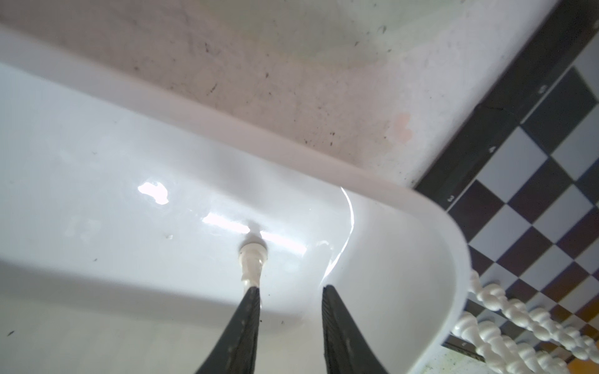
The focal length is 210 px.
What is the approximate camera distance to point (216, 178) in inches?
4.47

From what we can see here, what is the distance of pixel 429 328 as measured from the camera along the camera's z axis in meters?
0.09

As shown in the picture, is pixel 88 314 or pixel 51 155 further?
pixel 88 314

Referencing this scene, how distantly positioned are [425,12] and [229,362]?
152 millimetres

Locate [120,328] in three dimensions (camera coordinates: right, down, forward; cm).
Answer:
(-11.0, 8.9, 13.6)

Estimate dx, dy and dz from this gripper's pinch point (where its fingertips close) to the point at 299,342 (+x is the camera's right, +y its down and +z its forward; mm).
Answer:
(6, 60, 60)

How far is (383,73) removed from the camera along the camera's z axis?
10.9cm

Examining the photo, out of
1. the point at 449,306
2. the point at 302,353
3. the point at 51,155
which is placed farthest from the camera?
the point at 302,353

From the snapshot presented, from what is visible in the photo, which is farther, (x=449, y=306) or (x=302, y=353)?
(x=302, y=353)

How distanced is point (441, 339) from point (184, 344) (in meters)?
0.15

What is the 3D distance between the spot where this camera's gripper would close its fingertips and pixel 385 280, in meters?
0.05

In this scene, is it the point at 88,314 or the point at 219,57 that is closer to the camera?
the point at 219,57

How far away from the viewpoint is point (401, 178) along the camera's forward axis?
132mm

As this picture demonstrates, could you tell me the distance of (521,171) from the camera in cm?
12.3

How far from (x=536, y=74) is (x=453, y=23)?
0.05 m

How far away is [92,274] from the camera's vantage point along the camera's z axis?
4.92 inches

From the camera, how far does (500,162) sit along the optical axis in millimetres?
119

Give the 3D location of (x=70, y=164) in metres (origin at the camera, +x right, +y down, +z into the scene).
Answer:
(-0.107, -0.007, 0.102)

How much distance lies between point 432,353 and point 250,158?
114 mm

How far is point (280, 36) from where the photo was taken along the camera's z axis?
3.85 inches

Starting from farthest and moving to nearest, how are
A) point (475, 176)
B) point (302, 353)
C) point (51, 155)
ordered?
point (302, 353) → point (475, 176) → point (51, 155)

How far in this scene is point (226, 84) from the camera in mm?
101

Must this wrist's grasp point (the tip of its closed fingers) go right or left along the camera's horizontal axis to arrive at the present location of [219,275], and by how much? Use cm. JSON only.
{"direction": "left", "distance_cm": 4.7}

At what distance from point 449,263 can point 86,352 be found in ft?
0.63

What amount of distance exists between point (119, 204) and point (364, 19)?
0.15m

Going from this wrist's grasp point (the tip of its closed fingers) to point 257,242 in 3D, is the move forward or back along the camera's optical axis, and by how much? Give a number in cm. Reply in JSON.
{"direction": "forward", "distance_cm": 3.7}

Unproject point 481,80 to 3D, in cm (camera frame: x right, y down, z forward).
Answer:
(10.5, -5.2, 11.7)
